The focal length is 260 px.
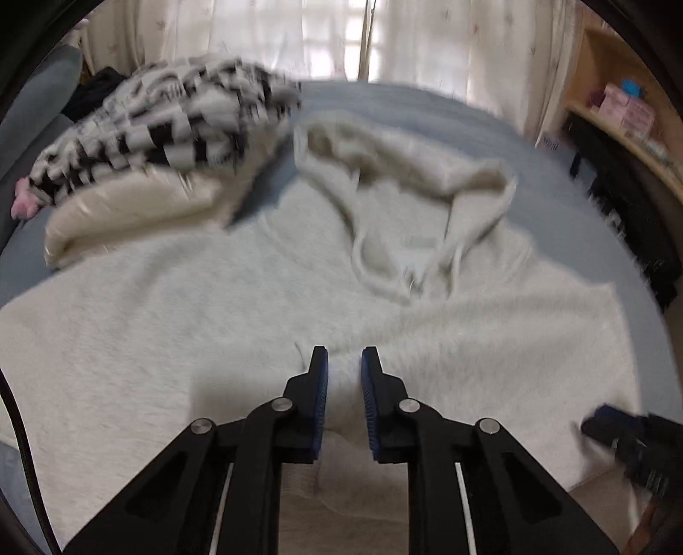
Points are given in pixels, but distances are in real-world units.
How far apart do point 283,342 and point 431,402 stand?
9.8cm

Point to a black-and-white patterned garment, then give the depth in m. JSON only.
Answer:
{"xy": [162, 127], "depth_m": 0.138}

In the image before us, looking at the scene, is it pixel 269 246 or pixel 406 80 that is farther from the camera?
pixel 406 80

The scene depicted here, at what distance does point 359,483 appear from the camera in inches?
4.30

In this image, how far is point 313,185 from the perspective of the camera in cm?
22.2

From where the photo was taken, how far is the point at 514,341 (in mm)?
171

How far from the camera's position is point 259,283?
17.9cm

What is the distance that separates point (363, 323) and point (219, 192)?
166mm

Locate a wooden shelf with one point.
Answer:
(593, 62)

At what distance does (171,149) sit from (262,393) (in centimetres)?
18.9

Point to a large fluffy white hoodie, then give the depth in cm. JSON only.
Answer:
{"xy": [222, 308], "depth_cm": 16.6}

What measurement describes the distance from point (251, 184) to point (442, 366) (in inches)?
10.84

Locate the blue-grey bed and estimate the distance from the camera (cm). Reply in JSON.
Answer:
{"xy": [409, 106], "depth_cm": 56.3}

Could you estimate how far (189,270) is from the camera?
0.18m

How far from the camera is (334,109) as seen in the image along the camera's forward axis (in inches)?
18.23

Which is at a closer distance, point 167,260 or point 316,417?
point 316,417

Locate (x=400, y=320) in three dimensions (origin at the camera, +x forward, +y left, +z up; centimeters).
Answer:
(17.2, -4.0, -2.1)

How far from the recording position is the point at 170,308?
0.16 metres

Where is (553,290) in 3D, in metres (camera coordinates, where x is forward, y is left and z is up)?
(0.204, -0.218, -0.002)

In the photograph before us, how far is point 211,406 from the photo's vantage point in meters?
0.13

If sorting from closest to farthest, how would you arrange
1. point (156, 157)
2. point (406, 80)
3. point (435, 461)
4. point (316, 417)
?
point (435, 461) < point (316, 417) < point (156, 157) < point (406, 80)
